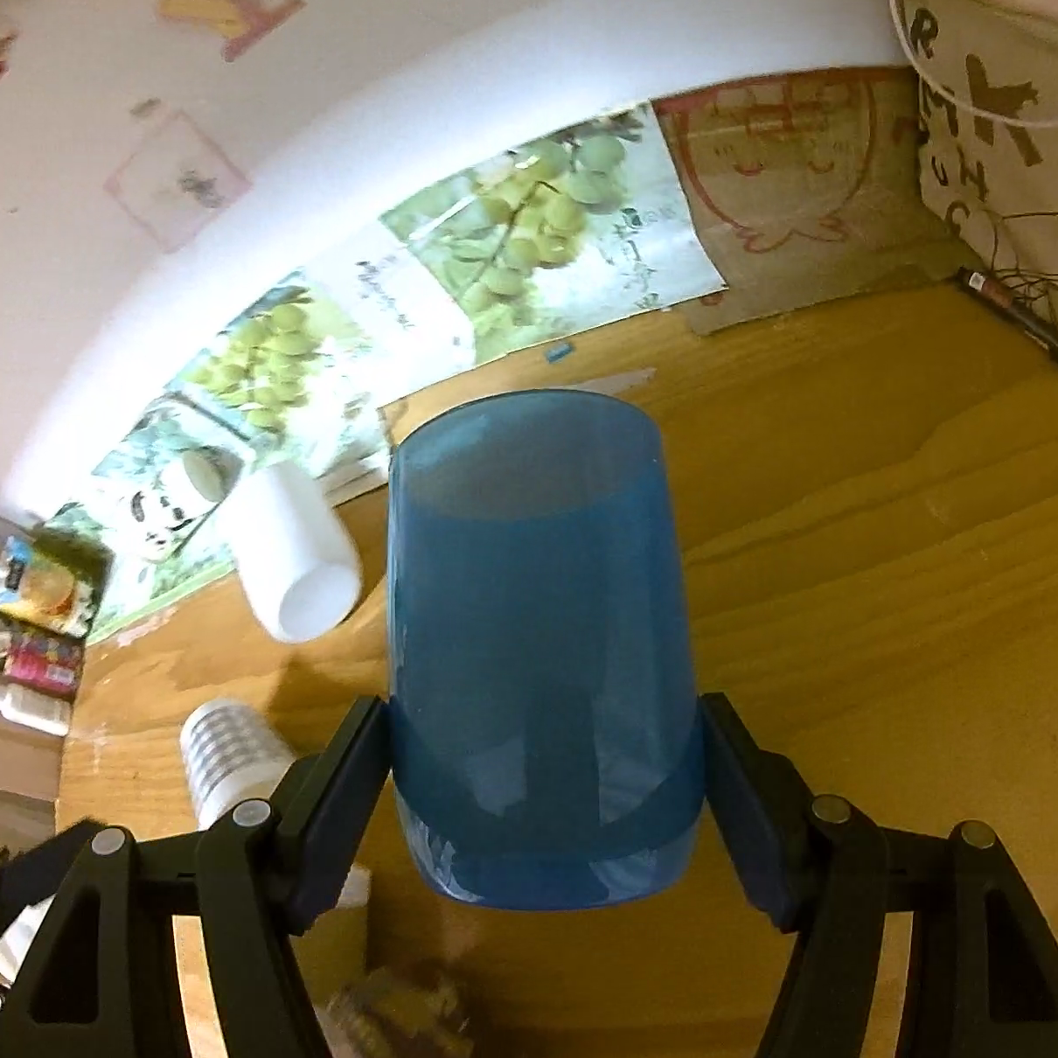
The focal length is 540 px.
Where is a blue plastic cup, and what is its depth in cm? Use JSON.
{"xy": [542, 679], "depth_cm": 9.1}
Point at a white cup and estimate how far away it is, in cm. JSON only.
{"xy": [295, 553], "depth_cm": 24.2}
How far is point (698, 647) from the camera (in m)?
0.197
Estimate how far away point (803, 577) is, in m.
0.189
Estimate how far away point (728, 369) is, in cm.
23.6
